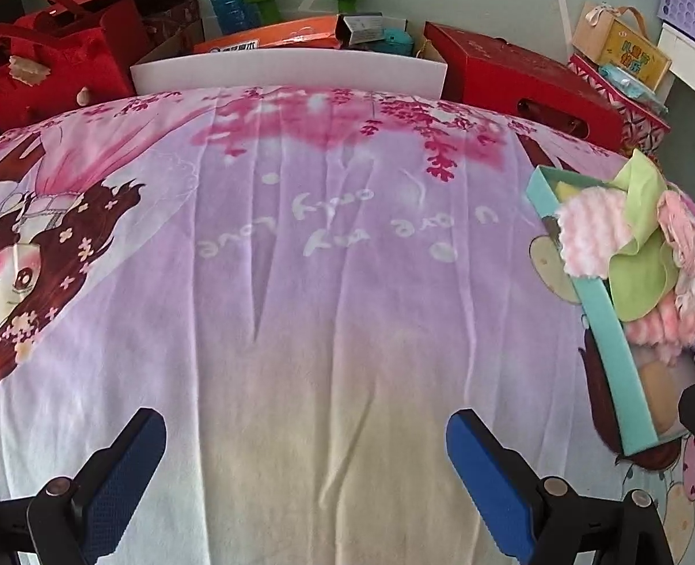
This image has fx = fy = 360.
Question: Camera-to-spot at pixel (48, 250) range? Reply in plain English.
Answer: The spot at pixel (48, 250) sits about 19.3 cm away.

Question: depth check: the spot at pixel (430, 528) beyond the spot at pixel (283, 120)? Reply YES or NO.
Answer: NO

Question: What's farther from the viewpoint: the spot at pixel (224, 376) or the spot at pixel (367, 65)? Reply in plain English.
Answer: I'd go with the spot at pixel (367, 65).

Question: Tell me the distance from the camera to the spot at pixel (242, 418). Reply in plain English.
Answer: It's about 14.8 cm away.

